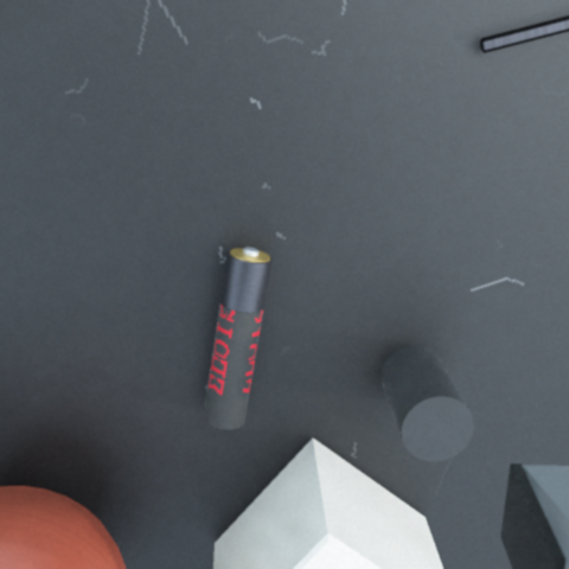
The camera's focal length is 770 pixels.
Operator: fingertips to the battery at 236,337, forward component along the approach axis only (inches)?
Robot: About 2.6in along the axis.
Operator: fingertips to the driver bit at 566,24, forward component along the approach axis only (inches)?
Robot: About 3.2in along the axis.
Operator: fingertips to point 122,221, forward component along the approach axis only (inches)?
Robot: About 3.0in along the axis.
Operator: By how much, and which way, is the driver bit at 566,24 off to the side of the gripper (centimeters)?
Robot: I'd say 7.1cm right.
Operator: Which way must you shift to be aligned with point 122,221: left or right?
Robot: Left for point 122,221.
